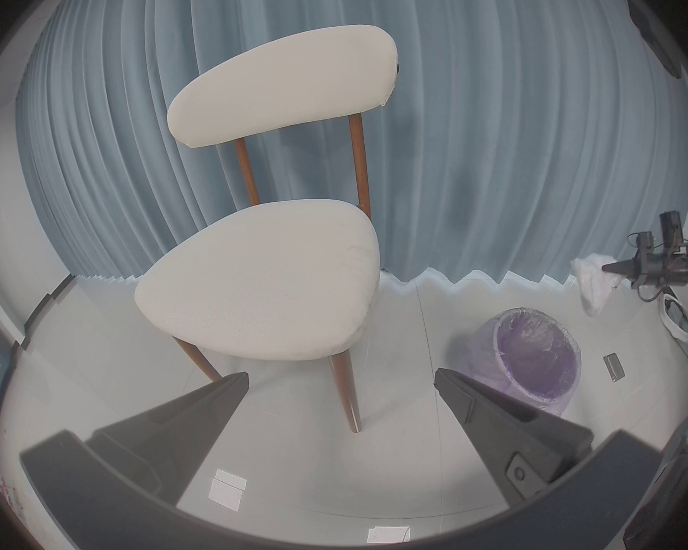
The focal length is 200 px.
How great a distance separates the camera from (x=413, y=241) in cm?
65.3

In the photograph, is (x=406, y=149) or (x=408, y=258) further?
(x=408, y=258)

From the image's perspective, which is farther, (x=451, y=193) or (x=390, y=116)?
(x=451, y=193)

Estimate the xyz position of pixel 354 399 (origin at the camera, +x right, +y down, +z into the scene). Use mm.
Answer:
(18, 204, 296)

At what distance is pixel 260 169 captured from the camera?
22.42 inches

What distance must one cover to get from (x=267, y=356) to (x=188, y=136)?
1.589ft

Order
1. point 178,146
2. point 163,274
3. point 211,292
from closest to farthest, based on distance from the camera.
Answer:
point 211,292
point 163,274
point 178,146

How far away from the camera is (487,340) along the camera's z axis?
1.172 feet

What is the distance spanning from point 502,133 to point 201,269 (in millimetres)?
776

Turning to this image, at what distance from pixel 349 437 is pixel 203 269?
50.5cm

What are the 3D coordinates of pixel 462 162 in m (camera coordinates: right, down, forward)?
(0.371, -0.349, 0.524)

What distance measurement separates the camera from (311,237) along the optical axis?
28.5 cm

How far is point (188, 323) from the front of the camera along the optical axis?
18.4 centimetres

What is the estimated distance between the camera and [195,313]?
0.19 meters

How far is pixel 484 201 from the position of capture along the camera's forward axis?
1.725 feet

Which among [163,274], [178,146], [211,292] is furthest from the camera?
[178,146]

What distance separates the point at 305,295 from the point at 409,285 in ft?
2.27

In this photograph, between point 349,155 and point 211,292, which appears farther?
point 349,155

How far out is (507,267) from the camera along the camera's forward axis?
0.68 meters

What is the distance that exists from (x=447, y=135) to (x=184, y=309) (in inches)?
29.51

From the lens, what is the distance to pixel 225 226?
37.0 centimetres

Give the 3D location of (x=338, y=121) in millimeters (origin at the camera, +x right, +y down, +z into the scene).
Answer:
(-12, -435, 487)

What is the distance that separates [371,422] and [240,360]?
0.46 metres
